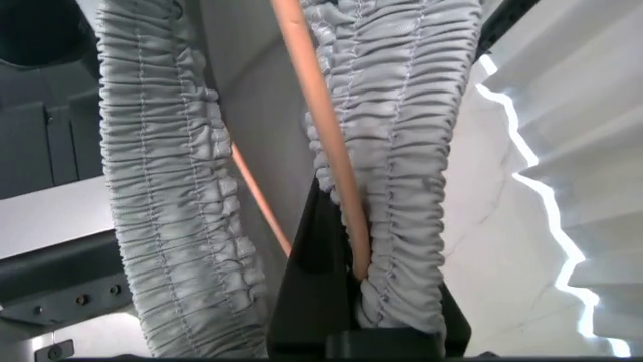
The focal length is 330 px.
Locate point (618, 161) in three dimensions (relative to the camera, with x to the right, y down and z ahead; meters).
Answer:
(0.918, -0.061, 0.980)

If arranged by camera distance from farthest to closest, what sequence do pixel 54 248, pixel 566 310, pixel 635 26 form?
1. pixel 566 310
2. pixel 635 26
3. pixel 54 248

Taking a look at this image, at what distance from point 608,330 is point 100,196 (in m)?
1.452

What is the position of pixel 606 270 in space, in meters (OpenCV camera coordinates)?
(0.933, 0.293, 1.037)

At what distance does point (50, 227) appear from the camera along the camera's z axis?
0.856ft

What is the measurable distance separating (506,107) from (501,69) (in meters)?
0.154

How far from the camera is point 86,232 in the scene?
0.263 metres

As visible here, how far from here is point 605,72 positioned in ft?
3.195

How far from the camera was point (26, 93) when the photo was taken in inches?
11.25

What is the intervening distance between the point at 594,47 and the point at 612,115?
0.713 ft

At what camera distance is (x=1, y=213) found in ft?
0.852

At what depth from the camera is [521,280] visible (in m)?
1.118

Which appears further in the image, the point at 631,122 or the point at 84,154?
the point at 631,122

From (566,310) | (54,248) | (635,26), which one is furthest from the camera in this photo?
(566,310)

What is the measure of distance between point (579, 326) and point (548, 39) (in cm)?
99.0

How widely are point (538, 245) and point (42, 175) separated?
4.541ft

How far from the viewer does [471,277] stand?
1096mm

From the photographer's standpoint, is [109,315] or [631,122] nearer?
[109,315]

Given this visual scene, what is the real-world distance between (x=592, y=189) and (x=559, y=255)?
0.265 m

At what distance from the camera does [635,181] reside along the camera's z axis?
946 mm

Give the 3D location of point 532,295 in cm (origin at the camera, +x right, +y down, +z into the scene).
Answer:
(73.7, 39.5, 110.6)

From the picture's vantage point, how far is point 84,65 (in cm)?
29.4

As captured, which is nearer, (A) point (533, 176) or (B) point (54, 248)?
(B) point (54, 248)
